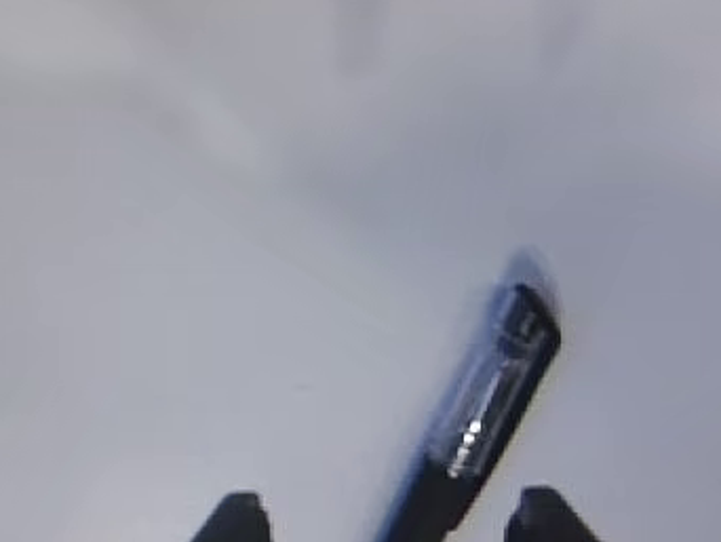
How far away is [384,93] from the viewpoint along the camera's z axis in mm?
176

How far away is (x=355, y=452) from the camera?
19.9cm

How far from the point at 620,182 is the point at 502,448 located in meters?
0.054

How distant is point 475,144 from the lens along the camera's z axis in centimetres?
18.0

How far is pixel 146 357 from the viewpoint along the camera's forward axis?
7.52 inches

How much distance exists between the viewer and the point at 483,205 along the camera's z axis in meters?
0.183

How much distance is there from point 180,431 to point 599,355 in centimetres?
8.1

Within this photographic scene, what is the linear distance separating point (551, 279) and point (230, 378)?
0.062 m

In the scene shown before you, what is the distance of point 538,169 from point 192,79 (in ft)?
0.201

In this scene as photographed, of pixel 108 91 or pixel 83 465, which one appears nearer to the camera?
pixel 108 91

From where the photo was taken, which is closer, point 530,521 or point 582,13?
point 530,521

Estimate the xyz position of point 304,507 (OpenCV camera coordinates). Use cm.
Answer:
(-1.1, 4.6, 20.2)

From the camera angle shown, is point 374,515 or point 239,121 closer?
point 239,121

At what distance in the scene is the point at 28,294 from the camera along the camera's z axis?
0.612ft

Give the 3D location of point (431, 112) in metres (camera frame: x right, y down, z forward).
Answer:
(0.012, -0.027, 0.178)

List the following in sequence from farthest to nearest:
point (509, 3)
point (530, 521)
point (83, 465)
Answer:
point (83, 465)
point (509, 3)
point (530, 521)

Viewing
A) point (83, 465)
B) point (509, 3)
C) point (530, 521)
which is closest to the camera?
point (530, 521)

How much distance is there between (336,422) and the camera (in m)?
0.197

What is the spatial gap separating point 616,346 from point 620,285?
1.2 centimetres

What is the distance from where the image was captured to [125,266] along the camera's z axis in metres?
0.185

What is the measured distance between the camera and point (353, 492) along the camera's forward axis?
20.1 cm

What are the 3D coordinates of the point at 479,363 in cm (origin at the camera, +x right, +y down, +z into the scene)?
(2.2, 1.7, 18.9)
